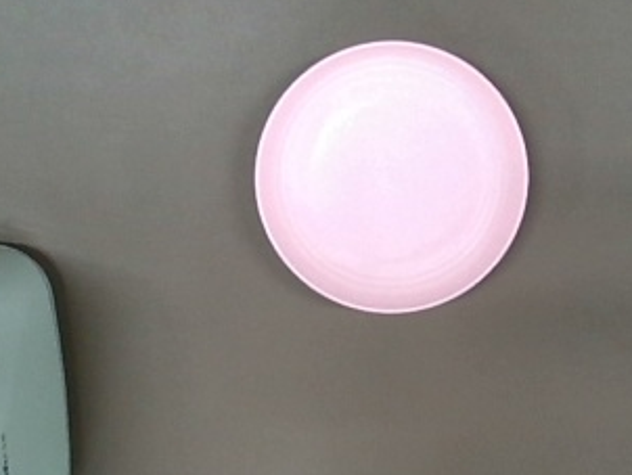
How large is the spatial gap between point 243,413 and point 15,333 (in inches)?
7.29

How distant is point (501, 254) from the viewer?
595 mm

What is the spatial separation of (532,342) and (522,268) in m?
0.060

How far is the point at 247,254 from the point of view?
63.8 cm

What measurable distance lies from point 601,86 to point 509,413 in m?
0.263

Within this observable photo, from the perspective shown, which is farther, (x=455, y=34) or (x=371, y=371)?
(x=371, y=371)

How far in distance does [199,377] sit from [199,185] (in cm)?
15.5

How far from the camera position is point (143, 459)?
0.675m

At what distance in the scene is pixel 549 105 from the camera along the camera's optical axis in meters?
0.597

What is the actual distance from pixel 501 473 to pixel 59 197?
414 mm

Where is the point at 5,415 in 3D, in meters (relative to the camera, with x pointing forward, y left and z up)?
(0.582, 0.218, -0.126)

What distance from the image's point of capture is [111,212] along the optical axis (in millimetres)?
641

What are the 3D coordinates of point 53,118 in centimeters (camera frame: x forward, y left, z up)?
(63.2, 20.0, 9.1)

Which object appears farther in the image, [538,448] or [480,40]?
[538,448]

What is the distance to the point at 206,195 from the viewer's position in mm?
633

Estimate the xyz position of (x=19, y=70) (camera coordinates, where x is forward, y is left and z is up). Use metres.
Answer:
(0.628, 0.223, 0.127)

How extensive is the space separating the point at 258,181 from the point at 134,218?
0.109 m

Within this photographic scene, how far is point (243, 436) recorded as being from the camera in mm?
664

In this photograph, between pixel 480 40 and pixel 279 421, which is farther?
pixel 279 421

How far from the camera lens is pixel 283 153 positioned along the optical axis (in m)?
0.607

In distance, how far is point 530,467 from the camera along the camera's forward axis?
64.5 cm
